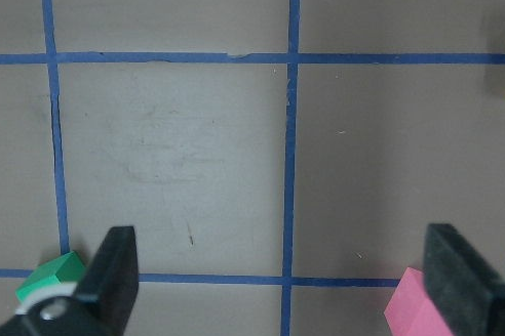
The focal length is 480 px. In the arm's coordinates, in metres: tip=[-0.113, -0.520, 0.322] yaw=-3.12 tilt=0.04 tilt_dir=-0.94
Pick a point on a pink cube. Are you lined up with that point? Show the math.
Pink cube: at (423, 335)
Going straight down, the gripper lands at: (272, 102)
Error right in the picture: about 0.139 m
Error up in the picture: about -0.212 m
Picture right, in the arm's axes = (cos(yaw), sin(yaw)) = (cos(-3.12), sin(-3.12)) = (-1.000, -0.022)
Picture up, in the arm's axes = (-sin(yaw), cos(yaw)) = (0.022, -1.000)
Move = error right * picture right + error up * picture up = 0.139 * (-1.000, -0.022) + (-0.212) * (0.022, -1.000) = (-0.144, 0.209) m
New position = tip + move = (-0.113, -0.520) + (-0.144, 0.209) = (-0.257, -0.311) m
Distance to move = sqrt((-0.144)^2 + 0.209^2) = 0.254 m
Lined up (within 0.02 m)? 0.254 >= 0.02, so no
